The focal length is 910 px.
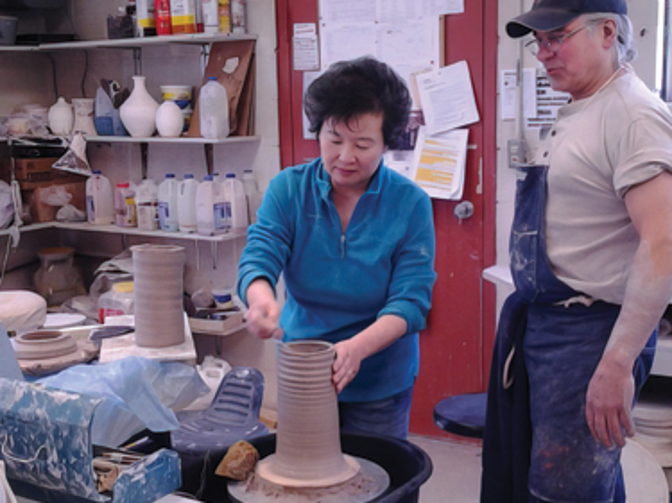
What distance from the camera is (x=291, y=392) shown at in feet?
6.01

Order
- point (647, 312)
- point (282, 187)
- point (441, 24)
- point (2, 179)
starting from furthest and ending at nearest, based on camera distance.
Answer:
point (2, 179) → point (441, 24) → point (282, 187) → point (647, 312)

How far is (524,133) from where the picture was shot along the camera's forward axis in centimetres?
379

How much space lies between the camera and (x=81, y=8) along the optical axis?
4937 millimetres

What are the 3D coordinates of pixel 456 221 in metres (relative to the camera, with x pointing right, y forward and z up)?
(0.53, 4.00, 0.13)

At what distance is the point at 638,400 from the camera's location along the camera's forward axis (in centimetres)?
337

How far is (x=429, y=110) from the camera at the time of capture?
397 centimetres

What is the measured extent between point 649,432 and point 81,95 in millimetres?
3419

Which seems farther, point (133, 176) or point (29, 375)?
point (133, 176)

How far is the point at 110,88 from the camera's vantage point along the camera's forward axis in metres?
4.64

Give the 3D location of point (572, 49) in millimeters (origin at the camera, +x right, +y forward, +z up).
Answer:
(526, 2011, 450)

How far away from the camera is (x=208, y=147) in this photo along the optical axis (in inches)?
180

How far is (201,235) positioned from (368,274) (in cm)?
232

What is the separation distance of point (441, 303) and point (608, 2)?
2205 mm

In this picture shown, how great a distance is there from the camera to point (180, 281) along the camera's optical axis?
272cm

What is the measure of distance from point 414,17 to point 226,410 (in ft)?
7.62

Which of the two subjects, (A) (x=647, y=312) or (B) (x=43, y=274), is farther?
(B) (x=43, y=274)

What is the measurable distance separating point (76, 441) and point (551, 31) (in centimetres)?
131

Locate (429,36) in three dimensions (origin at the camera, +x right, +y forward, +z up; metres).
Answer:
(0.40, 3.91, 0.93)

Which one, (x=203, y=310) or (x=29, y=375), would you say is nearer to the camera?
(x=29, y=375)

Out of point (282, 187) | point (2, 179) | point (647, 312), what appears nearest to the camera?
point (647, 312)

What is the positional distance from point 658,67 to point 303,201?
2002mm

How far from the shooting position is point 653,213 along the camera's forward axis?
1.80m
